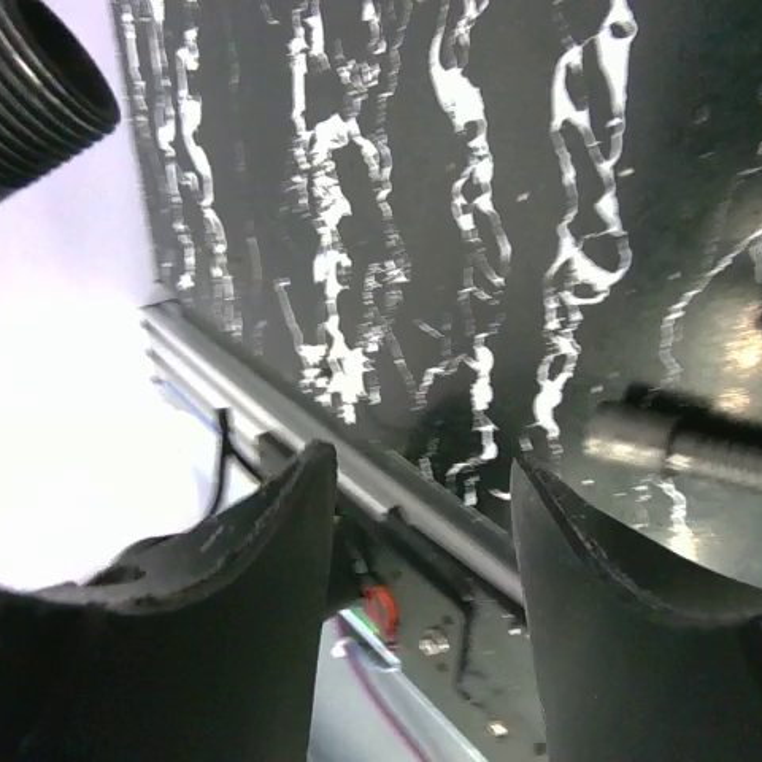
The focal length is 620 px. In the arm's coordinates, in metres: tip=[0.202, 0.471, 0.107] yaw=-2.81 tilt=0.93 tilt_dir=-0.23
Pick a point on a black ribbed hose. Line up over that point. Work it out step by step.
Black ribbed hose: at (11, 99)
Spot straight below the gripper: (630, 368)
Gap right in the picture: about 0.006 m, ignoring height (the point only appears left of the landing spot because of the viewpoint)
Gap up in the picture: about 0.082 m
Picture right, in the arm's axes = (cos(yaw), sin(yaw)) = (cos(-2.81), sin(-2.81)) = (-0.946, -0.326)
Picture up, in the arm's axes = (-sin(yaw), cos(yaw)) = (0.326, -0.946)
Move = gap right * picture right + gap up * picture up = 0.006 * (-0.946, -0.326) + 0.082 * (0.326, -0.946) = (0.021, -0.080) m
New position = tip + move = (0.202, 0.471) + (0.021, -0.080) = (0.223, 0.391) m
Length of the move = sqrt(0.021^2 + (-0.080)^2) = 0.083 m
Lined up before moving (within 0.02 m)? 0.083 >= 0.02, so no
